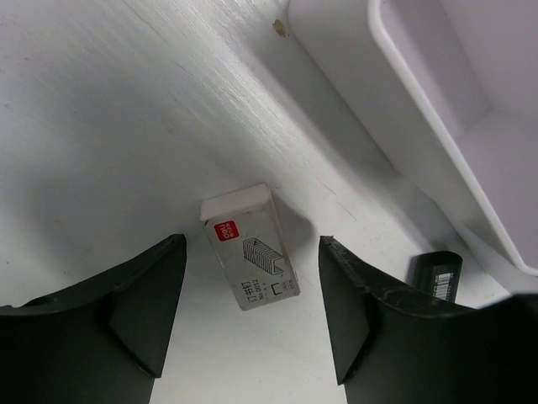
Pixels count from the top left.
Before I do anything, I need to know how wide the small white staple box @ x=250, y=246 is. (in inches) No need to be exact. Return JSON.
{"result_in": 1}
What's the depth of the small white staple box @ x=250, y=246 in this frame, in inches? No need to be exact. Return JSON.
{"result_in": 5}
